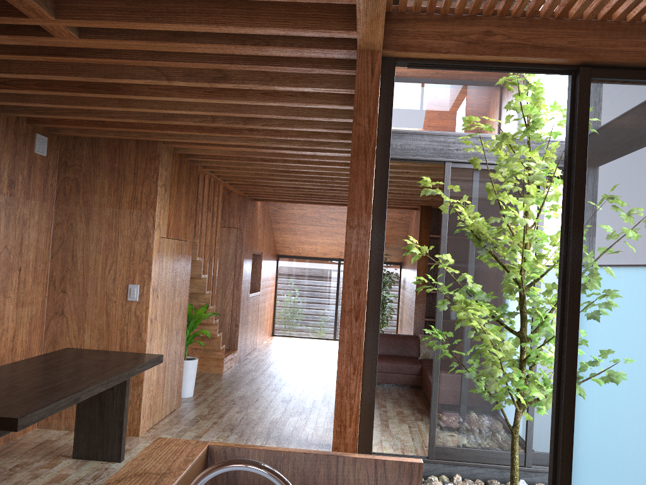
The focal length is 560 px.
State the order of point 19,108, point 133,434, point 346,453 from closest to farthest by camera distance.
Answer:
point 346,453 < point 19,108 < point 133,434

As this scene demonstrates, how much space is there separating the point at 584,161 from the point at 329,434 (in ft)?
10.9

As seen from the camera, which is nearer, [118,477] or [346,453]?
[118,477]

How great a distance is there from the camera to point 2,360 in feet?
12.8

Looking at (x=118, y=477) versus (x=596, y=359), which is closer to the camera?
(x=118, y=477)

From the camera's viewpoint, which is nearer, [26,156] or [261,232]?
[26,156]

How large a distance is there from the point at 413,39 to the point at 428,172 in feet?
9.76

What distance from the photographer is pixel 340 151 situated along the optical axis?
14.3 ft

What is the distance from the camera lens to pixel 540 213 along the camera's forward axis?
325cm

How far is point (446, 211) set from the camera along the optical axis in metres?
3.43

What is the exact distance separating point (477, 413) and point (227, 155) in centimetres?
290

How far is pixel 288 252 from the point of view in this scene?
1065 centimetres

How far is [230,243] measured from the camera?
7.74 m

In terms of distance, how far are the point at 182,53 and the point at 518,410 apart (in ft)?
8.51

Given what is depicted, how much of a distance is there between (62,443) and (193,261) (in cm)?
216

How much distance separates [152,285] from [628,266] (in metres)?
3.40

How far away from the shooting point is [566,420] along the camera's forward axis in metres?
2.18

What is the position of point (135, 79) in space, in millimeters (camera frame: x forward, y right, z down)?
(2832, -997, -839)

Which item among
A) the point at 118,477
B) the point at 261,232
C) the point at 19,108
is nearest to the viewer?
the point at 118,477

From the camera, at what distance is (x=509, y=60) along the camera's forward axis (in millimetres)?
2264

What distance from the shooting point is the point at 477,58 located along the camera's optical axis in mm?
2261

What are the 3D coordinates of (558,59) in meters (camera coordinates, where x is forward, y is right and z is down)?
(2.21, 0.90, -0.74)

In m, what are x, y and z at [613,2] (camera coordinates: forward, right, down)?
(2.09, 1.05, -0.91)
